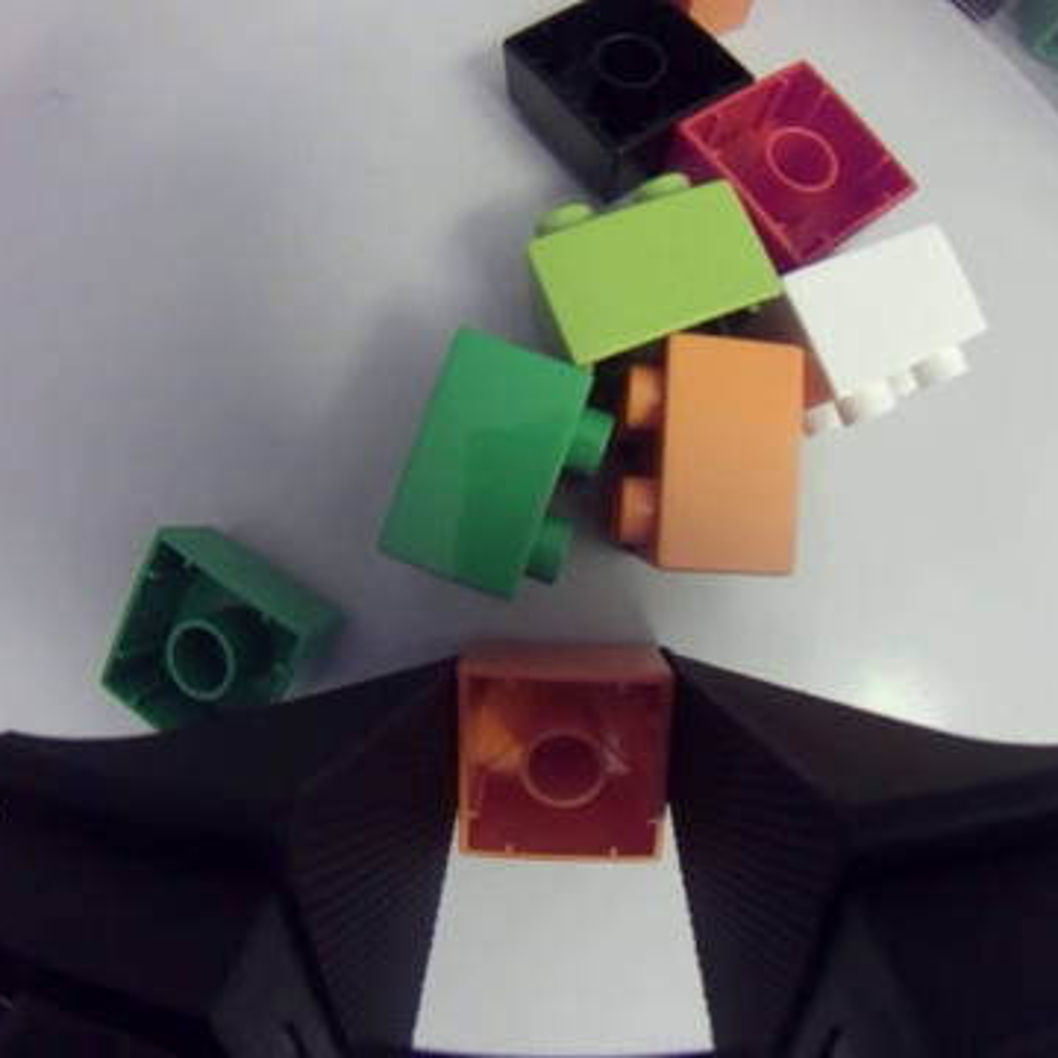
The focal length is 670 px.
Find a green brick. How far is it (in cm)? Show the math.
Location: (492, 459)
Opposite edges: (460, 579), (542, 355)
Size in the image = √((542 − 460)² + (579 − 355)²) = 239 px
Actual size ≈ 3.1 cm
Distance from the camera = focal length × actual size / size in the image = 670 × 3.1 / 239 = 8.7 cm
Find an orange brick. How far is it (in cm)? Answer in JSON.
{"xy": [562, 756], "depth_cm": 9.0}
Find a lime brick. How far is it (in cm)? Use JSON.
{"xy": [653, 265], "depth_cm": 8.6}
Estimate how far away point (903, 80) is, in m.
0.12
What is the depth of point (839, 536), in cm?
11.8
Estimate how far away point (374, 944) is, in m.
0.05
